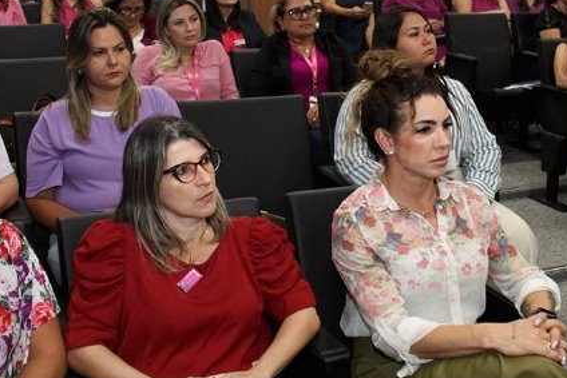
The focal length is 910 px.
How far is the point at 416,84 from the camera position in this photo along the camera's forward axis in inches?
87.7

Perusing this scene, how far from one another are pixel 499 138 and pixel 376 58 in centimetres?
329

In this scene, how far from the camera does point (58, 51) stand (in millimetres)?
4886

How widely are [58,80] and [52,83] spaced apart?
25 mm

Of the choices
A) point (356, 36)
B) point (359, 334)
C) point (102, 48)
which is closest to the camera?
point (359, 334)

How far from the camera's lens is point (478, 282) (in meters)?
2.17

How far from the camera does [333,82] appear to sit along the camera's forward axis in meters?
4.29

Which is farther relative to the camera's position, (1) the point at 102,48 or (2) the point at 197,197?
(1) the point at 102,48

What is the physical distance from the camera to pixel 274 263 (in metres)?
2.07

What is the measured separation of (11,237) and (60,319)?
0.80ft

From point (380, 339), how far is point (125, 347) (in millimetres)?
569

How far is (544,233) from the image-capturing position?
4329mm

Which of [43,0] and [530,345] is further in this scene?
[43,0]

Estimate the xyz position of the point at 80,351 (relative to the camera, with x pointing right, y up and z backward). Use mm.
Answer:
(-415, -336, -1901)

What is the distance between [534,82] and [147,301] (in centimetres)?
426

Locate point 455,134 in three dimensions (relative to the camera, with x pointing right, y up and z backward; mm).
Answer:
(586, 187, -3056)

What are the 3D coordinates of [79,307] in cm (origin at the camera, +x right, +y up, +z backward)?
(-43, -25, -195)

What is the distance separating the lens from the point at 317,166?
11.3 feet

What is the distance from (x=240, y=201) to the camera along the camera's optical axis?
2.30m

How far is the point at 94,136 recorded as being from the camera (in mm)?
2900

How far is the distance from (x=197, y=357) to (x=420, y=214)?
2.10 ft

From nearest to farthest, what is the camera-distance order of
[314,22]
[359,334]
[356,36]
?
1. [359,334]
2. [314,22]
3. [356,36]

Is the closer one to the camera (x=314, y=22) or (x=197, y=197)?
(x=197, y=197)
